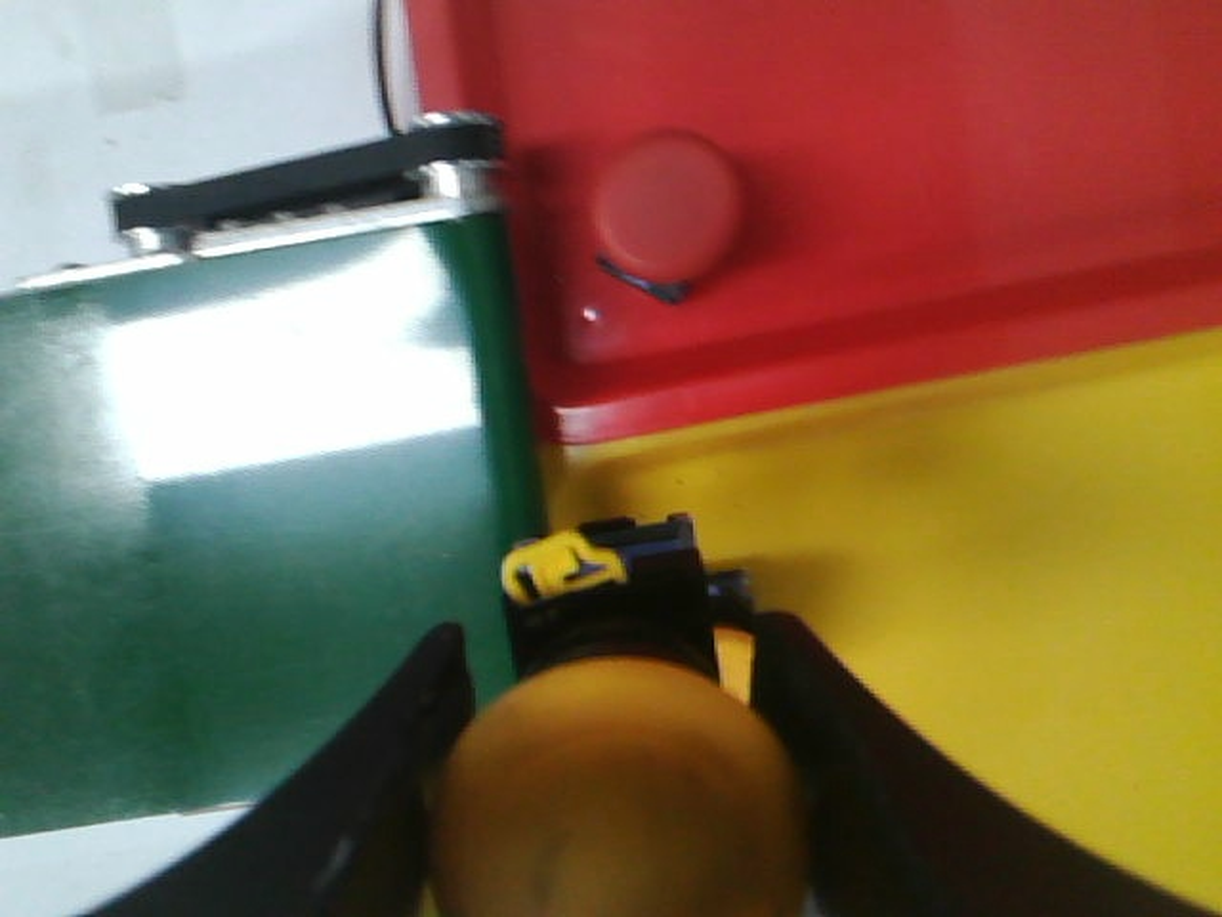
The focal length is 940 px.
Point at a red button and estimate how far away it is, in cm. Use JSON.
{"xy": [669, 199], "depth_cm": 23.0}
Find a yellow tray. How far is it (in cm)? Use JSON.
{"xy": [999, 539], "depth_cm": 30.3}
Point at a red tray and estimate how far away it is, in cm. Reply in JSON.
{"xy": [986, 180], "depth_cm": 29.1}
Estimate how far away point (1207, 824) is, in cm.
31.2
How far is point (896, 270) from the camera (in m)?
0.293
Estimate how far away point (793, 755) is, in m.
0.092
